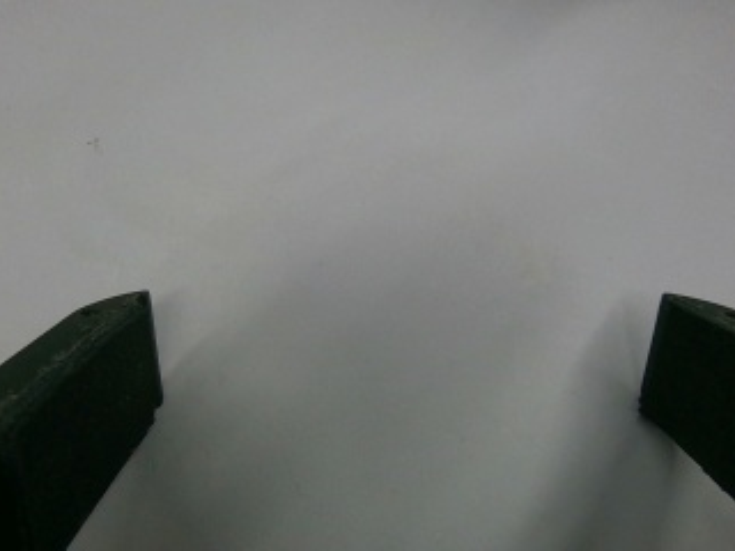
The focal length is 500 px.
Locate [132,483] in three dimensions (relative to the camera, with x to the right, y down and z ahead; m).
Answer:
(-0.045, 0.039, 0.093)

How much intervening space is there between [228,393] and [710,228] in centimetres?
11.9

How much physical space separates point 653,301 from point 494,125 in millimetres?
59

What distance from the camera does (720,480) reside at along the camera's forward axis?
0.07 metres

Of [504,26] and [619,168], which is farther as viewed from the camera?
[504,26]

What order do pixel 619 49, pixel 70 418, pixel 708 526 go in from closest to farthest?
pixel 70 418 < pixel 708 526 < pixel 619 49

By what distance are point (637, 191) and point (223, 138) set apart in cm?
10.6

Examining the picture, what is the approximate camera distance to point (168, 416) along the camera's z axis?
0.326ft

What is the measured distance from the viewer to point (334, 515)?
3.65 inches

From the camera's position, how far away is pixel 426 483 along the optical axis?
0.313ft

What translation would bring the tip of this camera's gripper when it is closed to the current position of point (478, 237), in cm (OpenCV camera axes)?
(1.9, -1.7, 0.5)

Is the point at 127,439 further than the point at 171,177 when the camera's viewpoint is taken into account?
No

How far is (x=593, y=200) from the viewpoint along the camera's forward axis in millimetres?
124

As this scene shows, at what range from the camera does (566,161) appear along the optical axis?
0.13 metres

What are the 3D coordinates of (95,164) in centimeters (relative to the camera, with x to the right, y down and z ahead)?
(-7.0, -2.8, 12.5)

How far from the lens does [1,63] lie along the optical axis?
0.14 m

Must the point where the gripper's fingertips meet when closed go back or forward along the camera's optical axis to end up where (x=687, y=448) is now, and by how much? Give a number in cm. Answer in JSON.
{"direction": "back", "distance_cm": 3.3}

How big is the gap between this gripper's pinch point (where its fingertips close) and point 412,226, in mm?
21

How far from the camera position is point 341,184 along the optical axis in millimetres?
124

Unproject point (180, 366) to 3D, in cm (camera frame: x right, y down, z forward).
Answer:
(-3.9, 1.9, 10.4)

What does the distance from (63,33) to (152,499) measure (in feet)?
0.45

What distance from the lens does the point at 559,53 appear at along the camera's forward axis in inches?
5.73

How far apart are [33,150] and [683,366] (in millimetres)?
152

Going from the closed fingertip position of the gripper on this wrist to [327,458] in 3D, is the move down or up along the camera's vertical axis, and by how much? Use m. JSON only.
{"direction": "down", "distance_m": 0.028}

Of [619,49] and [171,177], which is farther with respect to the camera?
[619,49]

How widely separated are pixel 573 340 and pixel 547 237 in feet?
0.08

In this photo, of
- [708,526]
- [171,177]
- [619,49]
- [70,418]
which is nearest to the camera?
[70,418]
